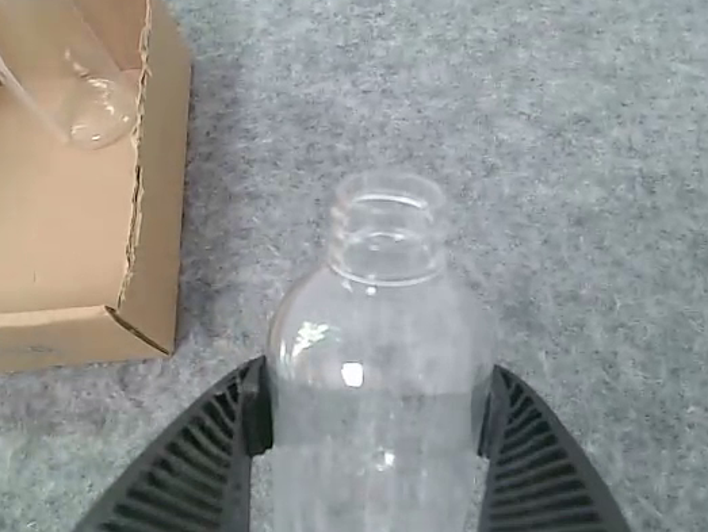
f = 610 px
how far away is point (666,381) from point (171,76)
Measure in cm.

25.6cm

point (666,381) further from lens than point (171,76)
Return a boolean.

false

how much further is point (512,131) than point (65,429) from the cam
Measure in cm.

4.6cm

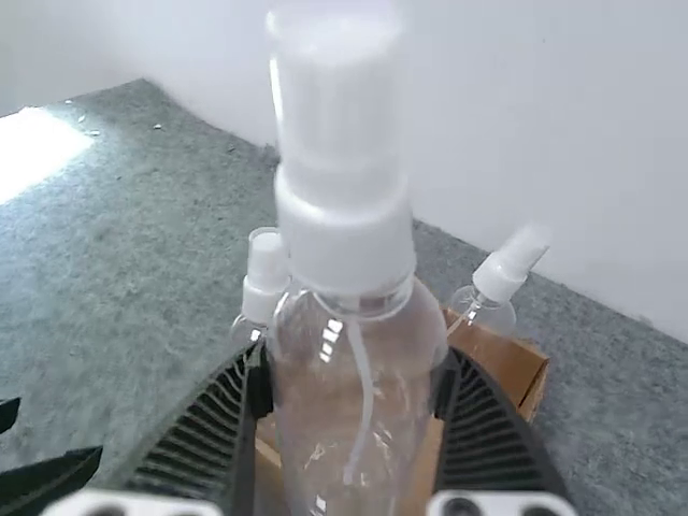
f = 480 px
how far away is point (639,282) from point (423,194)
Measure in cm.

21.4cm

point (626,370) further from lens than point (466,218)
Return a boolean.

false

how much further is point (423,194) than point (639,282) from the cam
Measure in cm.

8.3cm

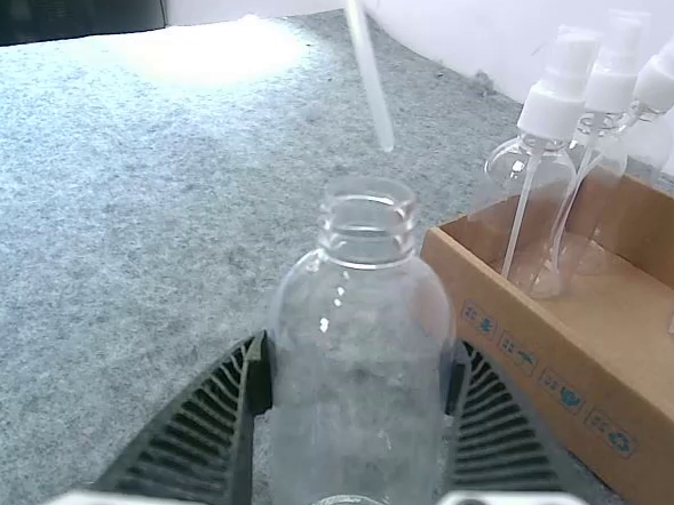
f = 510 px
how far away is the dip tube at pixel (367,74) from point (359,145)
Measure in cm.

16.6cm

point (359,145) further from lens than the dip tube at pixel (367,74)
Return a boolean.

false

